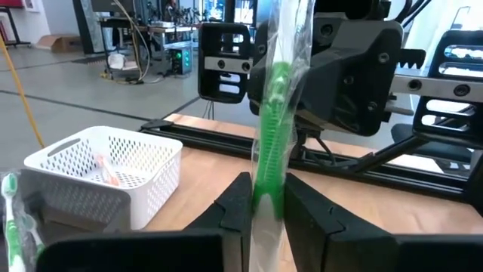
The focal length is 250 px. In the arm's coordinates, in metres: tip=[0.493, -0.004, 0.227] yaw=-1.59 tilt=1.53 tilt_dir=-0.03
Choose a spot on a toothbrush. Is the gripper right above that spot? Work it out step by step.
Toothbrush: at (13, 259)
Going straight down, the gripper lands at: (266, 181)
Gap right in the picture ~ -0.248 m
Gap up in the picture ~ 0.102 m (measured in the arm's xy plane; from this camera angle, the point appears below the landing spot)
Picture right, in the arm's axes = (cos(yaw), sin(yaw)) = (cos(-1.59), sin(-1.59)) = (-0.019, -1.000)
Picture up, in the arm's axes = (-sin(yaw), cos(yaw)) = (1.000, -0.019)
Move = gap right * picture right + gap up * picture up = -0.248 * (-0.019, -1.000) + 0.102 * (1.000, -0.019) = (0.107, 0.246) m
Goal = tip + move = (0.493, -0.004) + (0.107, 0.246) = (0.600, 0.242) m
Distance to move = sqrt(0.107**2 + 0.246**2) = 0.268 m
Lined up (within 0.02 m)? 0.268 >= 0.02, so no
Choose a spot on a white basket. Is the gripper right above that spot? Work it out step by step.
White basket: at (143, 155)
Going straight down, the gripper lands at: (266, 181)
Gap right in the picture ~ -0.185 m
Gap up in the picture ~ 0.320 m
Picture right, in the arm's axes = (cos(yaw), sin(yaw)) = (cos(-1.59), sin(-1.59)) = (-0.019, -1.000)
Picture up, in the arm's axes = (-sin(yaw), cos(yaw)) = (1.000, -0.019)
Move = gap right * picture right + gap up * picture up = -0.185 * (-0.019, -1.000) + 0.320 * (1.000, -0.019) = (0.324, 0.179) m
Goal = tip + move = (0.493, -0.004) + (0.324, 0.179) = (0.817, 0.175) m
Distance to move = sqrt(0.324**2 + 0.179**2) = 0.370 m
Lined up (within 0.02 m)? 0.370 >= 0.02, so no
